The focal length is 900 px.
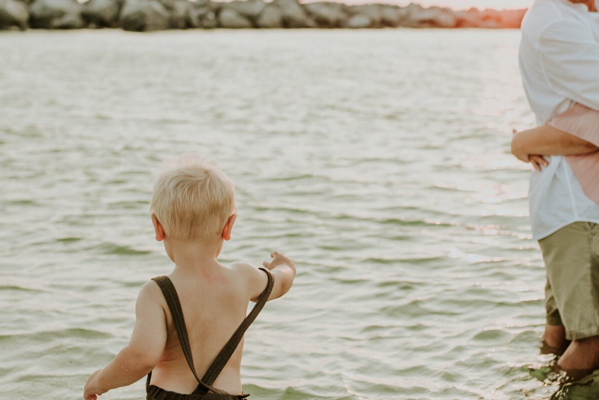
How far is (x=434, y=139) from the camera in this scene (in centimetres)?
1430

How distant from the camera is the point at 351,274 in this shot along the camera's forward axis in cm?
690

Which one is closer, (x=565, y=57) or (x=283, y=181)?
(x=565, y=57)

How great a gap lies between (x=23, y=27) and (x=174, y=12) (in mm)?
10658

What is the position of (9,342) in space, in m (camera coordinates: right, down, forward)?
(-1.72, 0.85, 5.42)

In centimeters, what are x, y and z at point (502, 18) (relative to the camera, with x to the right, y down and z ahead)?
(1749, -1559, 7701)

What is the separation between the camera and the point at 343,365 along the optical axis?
16.7ft

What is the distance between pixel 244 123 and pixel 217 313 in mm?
12833

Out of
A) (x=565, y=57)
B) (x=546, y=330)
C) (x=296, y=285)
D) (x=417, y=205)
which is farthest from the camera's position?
(x=417, y=205)

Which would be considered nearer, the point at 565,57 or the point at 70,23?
the point at 565,57

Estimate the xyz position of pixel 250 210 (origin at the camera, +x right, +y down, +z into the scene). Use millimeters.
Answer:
(-485, 108, 9066)

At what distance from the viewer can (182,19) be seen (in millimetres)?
54698

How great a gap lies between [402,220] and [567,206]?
461 cm

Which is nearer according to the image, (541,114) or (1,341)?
(541,114)

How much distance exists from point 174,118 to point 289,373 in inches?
454

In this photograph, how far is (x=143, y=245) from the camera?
7.67m

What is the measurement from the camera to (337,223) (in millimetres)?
8521

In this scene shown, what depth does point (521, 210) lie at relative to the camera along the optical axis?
915 cm

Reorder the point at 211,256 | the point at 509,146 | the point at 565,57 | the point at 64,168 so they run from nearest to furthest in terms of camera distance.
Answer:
the point at 211,256 → the point at 565,57 → the point at 64,168 → the point at 509,146

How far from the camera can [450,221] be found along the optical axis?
8.65m

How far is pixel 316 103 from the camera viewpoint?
61.5ft

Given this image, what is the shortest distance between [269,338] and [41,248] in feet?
9.04

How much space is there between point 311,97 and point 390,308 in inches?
555
